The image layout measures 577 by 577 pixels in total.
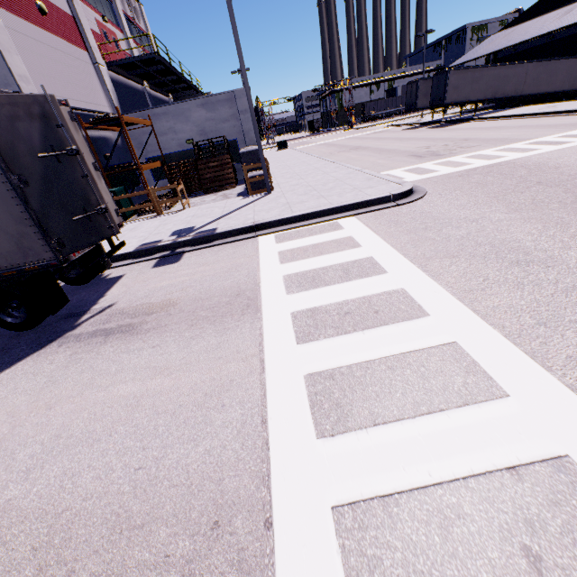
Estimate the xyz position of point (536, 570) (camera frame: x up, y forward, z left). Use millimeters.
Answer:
(-1700, 1741, -1499)

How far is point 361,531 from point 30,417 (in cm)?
417

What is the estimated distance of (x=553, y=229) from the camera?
5469 mm

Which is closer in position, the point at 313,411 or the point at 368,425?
the point at 368,425

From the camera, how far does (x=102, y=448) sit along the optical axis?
308 cm

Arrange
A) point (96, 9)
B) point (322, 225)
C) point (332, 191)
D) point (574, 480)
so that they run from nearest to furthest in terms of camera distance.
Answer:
point (574, 480)
point (322, 225)
point (332, 191)
point (96, 9)

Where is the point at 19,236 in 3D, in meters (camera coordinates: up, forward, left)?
(0.90, 5.03, 4.69)

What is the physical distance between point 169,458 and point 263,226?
22.7ft

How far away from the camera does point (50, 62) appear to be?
12.3m

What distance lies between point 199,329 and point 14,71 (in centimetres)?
1264

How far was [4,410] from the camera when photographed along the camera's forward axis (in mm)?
3904

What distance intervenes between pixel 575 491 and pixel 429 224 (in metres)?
5.83

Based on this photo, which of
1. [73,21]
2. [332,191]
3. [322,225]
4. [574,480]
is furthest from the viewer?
[73,21]

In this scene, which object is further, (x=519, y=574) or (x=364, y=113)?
(x=364, y=113)

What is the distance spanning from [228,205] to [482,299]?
1037cm

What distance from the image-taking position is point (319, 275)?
5.62 m

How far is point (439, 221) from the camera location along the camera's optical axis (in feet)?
22.6

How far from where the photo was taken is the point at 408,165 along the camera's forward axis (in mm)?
13781

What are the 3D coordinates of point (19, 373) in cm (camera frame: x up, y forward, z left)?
(-136, 461, 430)

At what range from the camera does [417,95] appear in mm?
31328

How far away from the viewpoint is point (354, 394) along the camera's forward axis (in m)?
3.08

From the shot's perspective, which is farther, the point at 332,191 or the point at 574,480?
the point at 332,191

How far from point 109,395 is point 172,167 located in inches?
672
